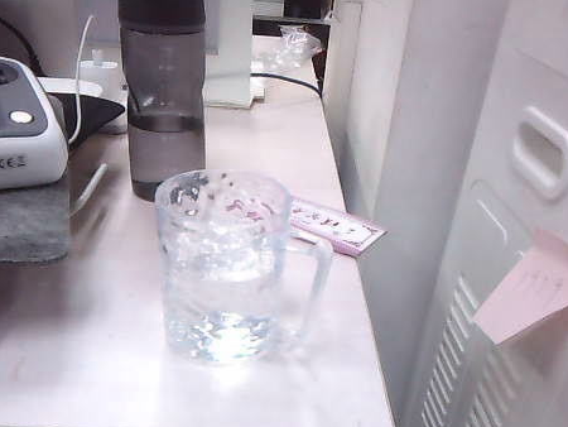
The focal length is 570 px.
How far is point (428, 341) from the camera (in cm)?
58.5
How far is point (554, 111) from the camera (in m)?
0.361
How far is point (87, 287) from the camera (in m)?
0.409
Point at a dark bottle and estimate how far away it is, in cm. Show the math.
Location: (160, 8)
Endpoints: (129, 89), (201, 89)
Size in the image = 201 − 129 = 72 px
Physical size ≈ 6.1 cm
Depth = focal length × physical size ÷ size in the image = 570 × 6.1 ÷ 72 = 48.3 cm
